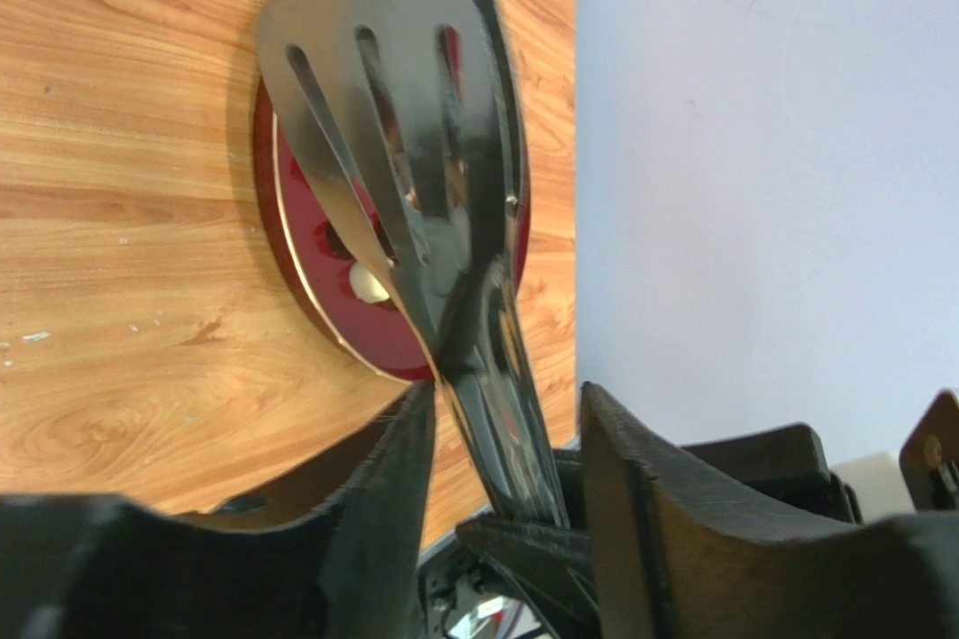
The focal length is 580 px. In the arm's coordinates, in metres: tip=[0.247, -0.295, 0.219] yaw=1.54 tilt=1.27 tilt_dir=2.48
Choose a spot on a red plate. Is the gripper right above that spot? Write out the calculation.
Red plate: at (369, 329)
Spot straight below the gripper: (82, 366)
Offset right in the image ≈ 0.180 m
Offset up in the image ≈ 0.018 m
Image right, in the arm's axes = (cos(yaw), sin(yaw)) = (cos(1.54), sin(1.54)) = (0.031, 1.000)
Image up, in the arm's axes = (-sin(yaw), cos(yaw)) = (-1.000, 0.031)
Move = offset right × image right + offset up × image up = 0.180 × (0.031, 1.000) + 0.018 × (-1.000, 0.031) = (-0.012, 0.181) m
Target = tip + move = (0.247, -0.295) + (-0.012, 0.181) = (0.235, -0.114) m
Length of the move = √((-0.012)² + 0.181²) = 0.181 m
Lined up (within 0.02 m)? 0.181 ≥ 0.02, so no
